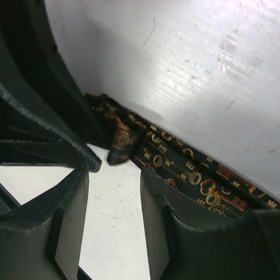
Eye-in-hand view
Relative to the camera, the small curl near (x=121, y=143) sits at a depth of 189 mm.
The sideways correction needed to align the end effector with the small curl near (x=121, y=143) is 5 mm right.
